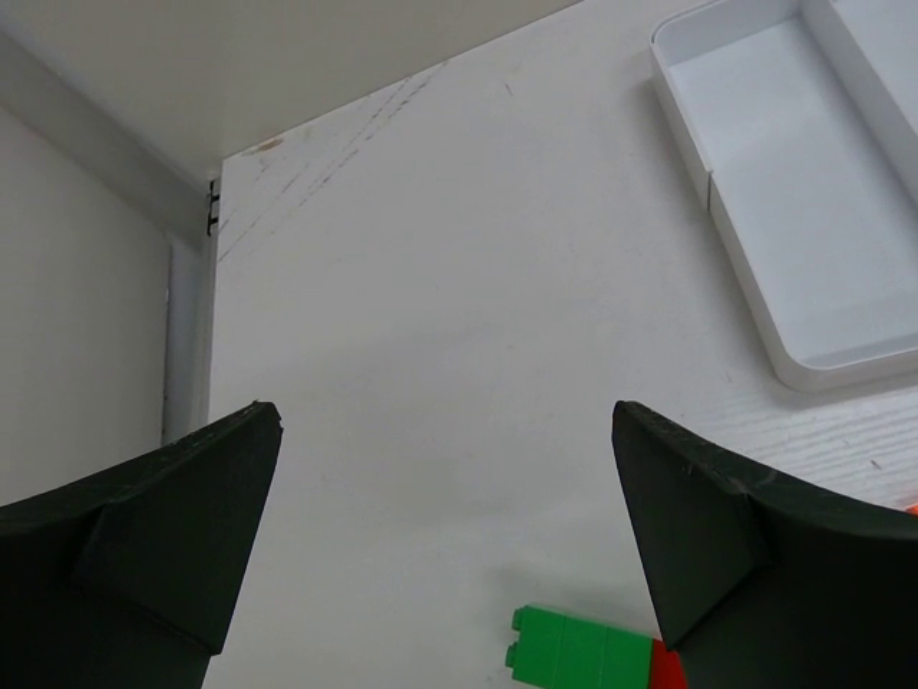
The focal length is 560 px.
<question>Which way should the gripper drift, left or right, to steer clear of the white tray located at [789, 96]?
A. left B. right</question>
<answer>A.</answer>
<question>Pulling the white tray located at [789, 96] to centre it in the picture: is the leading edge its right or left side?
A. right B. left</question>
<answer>B.</answer>
